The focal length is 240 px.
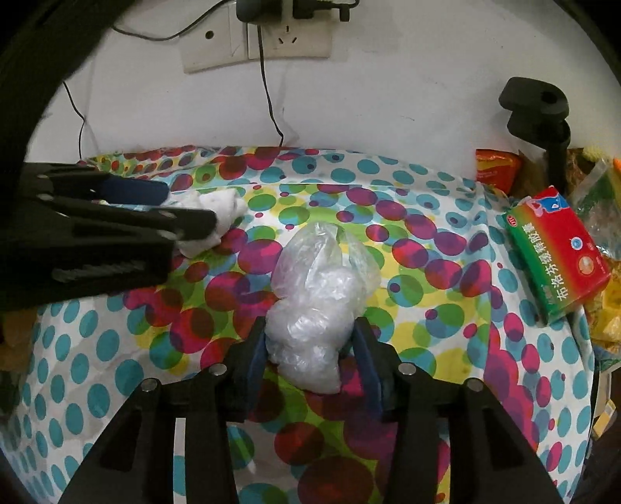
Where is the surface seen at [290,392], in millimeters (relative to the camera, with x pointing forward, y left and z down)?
(106, 9, 64)

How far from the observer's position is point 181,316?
0.131 meters

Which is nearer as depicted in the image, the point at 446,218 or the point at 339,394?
the point at 339,394

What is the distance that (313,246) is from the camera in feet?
0.367

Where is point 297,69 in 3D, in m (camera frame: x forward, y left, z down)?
(0.189, 0.013, -0.201)

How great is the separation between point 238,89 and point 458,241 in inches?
10.79

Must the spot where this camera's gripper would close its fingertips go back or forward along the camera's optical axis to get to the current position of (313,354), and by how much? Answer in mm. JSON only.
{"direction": "back", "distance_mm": 38}

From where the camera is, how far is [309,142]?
257 mm

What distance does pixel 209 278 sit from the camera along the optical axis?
0.149 meters

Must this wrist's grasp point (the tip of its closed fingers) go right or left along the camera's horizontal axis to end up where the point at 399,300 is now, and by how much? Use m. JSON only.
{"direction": "right", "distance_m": 0.054}

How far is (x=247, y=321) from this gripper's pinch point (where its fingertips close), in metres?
0.037

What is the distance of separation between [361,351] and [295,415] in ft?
0.156

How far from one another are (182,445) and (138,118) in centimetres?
38.6

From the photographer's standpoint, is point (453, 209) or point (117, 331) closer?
point (117, 331)

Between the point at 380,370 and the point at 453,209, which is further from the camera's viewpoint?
the point at 453,209

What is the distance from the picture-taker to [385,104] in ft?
0.674

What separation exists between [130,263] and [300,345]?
0.070m

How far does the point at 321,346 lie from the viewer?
9.3cm

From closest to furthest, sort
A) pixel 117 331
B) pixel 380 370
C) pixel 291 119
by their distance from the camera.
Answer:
pixel 380 370 → pixel 117 331 → pixel 291 119

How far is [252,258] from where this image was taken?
0.160 meters

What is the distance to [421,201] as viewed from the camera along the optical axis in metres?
0.202

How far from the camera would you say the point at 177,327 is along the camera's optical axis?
0.416ft

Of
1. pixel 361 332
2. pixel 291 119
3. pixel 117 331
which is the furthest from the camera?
pixel 291 119

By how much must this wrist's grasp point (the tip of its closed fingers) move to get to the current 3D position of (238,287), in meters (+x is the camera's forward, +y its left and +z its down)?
(0.016, 0.046, -0.021)

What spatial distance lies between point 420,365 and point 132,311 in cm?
18.5

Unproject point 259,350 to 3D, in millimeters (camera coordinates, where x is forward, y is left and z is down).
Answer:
(90, 20, 35)

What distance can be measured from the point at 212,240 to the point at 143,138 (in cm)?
27.3
